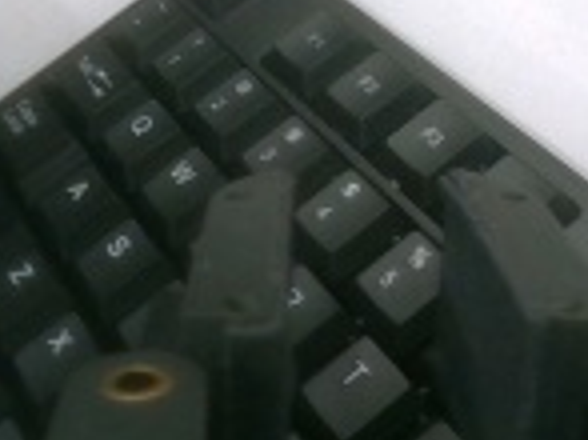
1. Range to the point at (334, 206) (centimeters)? No need to be exact. Write numbers in words.
sixteen centimetres
2. Of the two, the point at (26, 350) and the point at (450, 338), which one is farther back?
the point at (26, 350)
3. What distance separates the point at (278, 326) from the camera (centimeters)? No need to be exact. Write numbers in words.
seven centimetres
4. Please compute the straight-line distance between the point at (26, 350) and the point at (250, 242). Report lengths in centimeters. No need to be exact. Write numbers in words.
nine centimetres
5. What is the distance between the camera and the point at (6, 286) (centimeters)? No need to be exact. Write numbers in words.
seventeen centimetres
6. How far is the point at (250, 242) from me, looking through this camera (centimeters)? No need to be exact. Write numbers in words.
nine centimetres
7. Is the camera more than 50 centimetres away from the point at (466, 42)?
no
